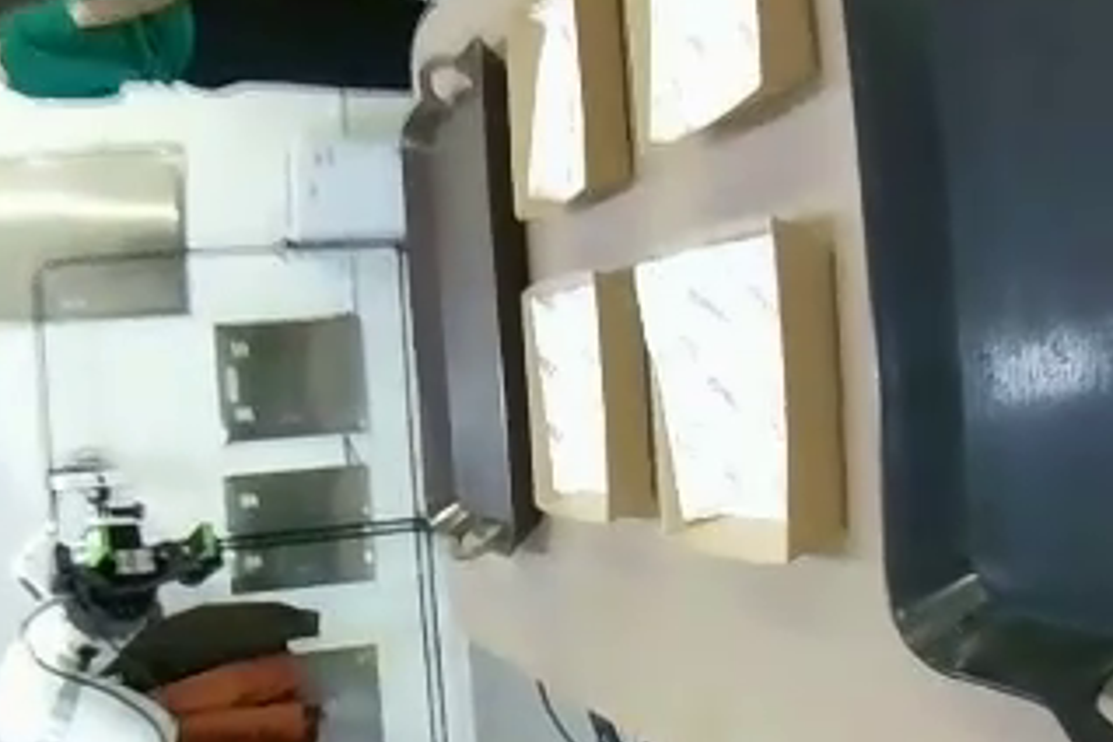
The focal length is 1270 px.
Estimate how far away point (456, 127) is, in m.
0.97
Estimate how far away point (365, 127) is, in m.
3.85
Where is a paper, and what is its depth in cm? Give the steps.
Pixel: (701, 299)
Edge pixels: (705, 250), (725, 516)
Size in the image = √((725 - 705)² + (516 - 250)²) = 267 px
Physical size ≈ 12.5 cm
Distance = focal length · physical size / size in the image = 1270 · 12.5 / 267 = 59.5 cm
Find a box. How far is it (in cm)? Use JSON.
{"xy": [719, 1], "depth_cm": 55.2}
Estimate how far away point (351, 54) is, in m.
2.57
